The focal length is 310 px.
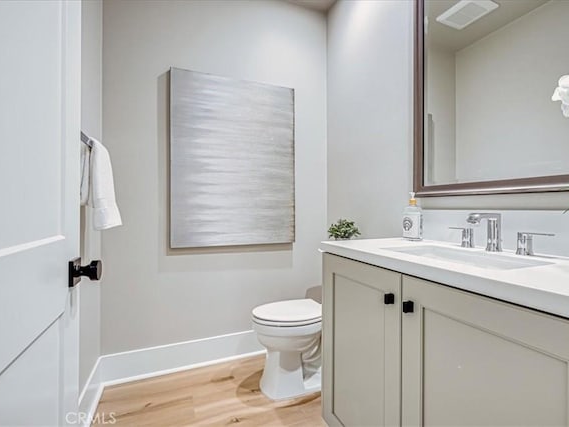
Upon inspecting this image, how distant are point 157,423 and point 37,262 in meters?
1.40

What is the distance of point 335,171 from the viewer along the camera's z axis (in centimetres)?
239

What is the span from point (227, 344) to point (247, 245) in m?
0.70

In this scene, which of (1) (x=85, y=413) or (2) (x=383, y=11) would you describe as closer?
(1) (x=85, y=413)

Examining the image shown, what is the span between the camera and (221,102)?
2134 millimetres

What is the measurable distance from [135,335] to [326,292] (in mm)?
1301

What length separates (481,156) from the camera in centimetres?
134

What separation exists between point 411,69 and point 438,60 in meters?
0.15

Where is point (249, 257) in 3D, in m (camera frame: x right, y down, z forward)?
(-0.25, 0.32, 2.27)

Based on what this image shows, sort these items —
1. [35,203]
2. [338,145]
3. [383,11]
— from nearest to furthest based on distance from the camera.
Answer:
[35,203]
[383,11]
[338,145]

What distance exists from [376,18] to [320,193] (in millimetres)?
1224

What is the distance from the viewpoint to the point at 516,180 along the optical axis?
3.87 ft

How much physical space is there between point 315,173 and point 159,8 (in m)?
1.51

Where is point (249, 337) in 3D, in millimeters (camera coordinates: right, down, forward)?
(-249, 890, 2248)

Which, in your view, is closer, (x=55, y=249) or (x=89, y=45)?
(x=55, y=249)

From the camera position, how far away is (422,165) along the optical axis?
1586 mm

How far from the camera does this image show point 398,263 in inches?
40.0

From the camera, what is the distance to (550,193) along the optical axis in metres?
1.08

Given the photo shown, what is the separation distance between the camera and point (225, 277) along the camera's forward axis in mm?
2198

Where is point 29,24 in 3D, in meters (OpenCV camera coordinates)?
(-0.42, -0.31, 0.53)

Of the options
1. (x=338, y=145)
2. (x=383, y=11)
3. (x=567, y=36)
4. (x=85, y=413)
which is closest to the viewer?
(x=567, y=36)

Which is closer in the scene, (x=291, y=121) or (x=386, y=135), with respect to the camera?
(x=386, y=135)

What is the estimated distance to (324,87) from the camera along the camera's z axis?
98.7 inches
